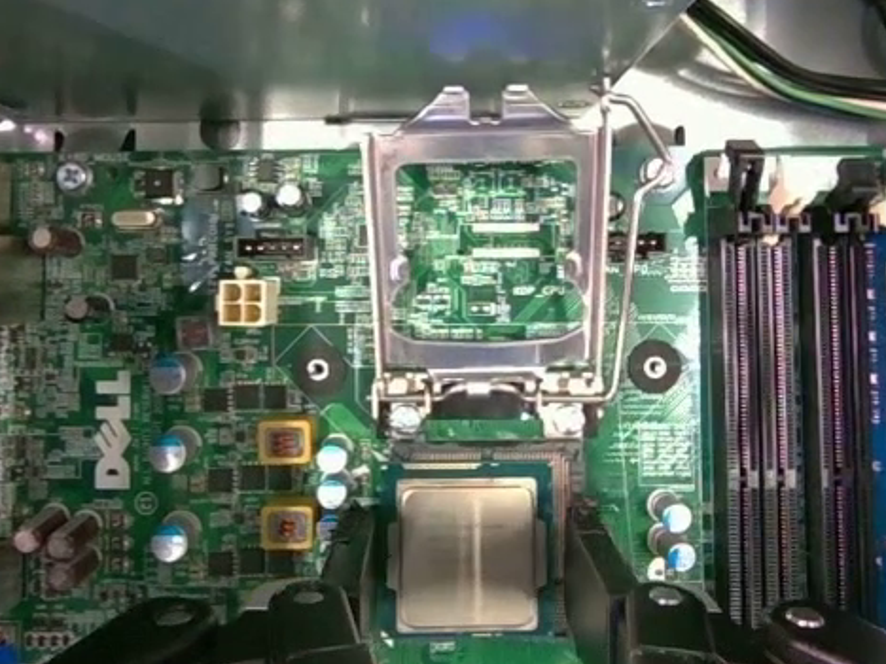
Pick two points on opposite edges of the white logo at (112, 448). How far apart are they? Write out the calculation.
Actual size ~ 2.4 cm
Opposite edges: (112, 381), (112, 489)
Size in the image = 489 - 381 = 108 px
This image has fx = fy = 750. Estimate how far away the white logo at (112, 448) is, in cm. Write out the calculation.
Depth = focal length * actual size / size in the image = 750 * 2.4 / 108 = 16.7 cm
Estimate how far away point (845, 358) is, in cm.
16.2
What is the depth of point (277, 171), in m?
0.170
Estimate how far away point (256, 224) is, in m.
0.169
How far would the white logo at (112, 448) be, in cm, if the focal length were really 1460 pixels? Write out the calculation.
Depth = focal length * actual size / size in the image = 1460 * 2.4 / 108 = 32.4 cm
